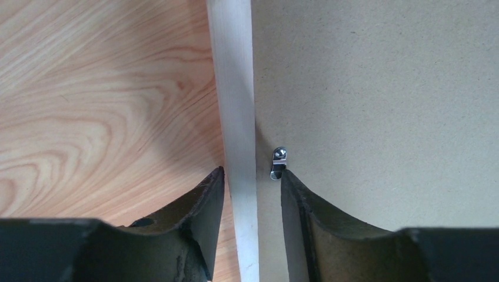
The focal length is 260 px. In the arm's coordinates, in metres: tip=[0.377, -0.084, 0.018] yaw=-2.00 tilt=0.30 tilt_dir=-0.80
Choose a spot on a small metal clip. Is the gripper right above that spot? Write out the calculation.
Small metal clip: pixel (279, 157)
Where the gripper would land: (251, 173)
Offset right in the picture ≈ 0.016 m
Offset up in the picture ≈ 0.010 m
Picture right, in the arm's axes = (cos(yaw), sin(yaw)) = (cos(-2.00), sin(-2.00)) = (-0.416, -0.909)
Picture up, in the arm's axes = (-sin(yaw), cos(yaw)) = (0.909, -0.416)
Move = offset right × picture right + offset up × picture up = 0.016 × (-0.416, -0.909) + 0.010 × (0.909, -0.416) = (0.002, -0.019) m
Goal = tip + move = (0.377, -0.084) + (0.002, -0.019) = (0.379, -0.103) m
Length of the move = √(0.002² + (-0.019)²) = 0.019 m
Lined up (within 0.02 m)? 0.019 < 0.02, so yes
